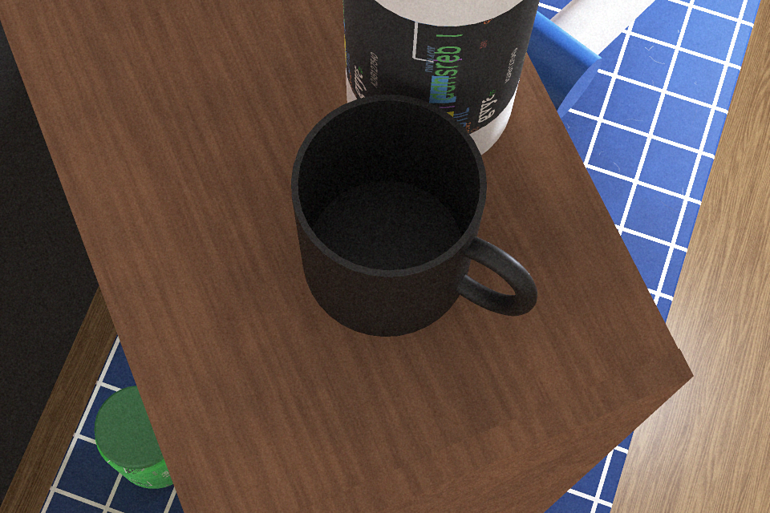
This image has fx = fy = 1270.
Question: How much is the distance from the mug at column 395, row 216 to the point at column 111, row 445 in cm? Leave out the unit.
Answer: 60.8

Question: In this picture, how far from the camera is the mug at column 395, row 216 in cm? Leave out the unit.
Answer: 64.6

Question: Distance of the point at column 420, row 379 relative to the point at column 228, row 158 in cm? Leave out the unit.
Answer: 15.3

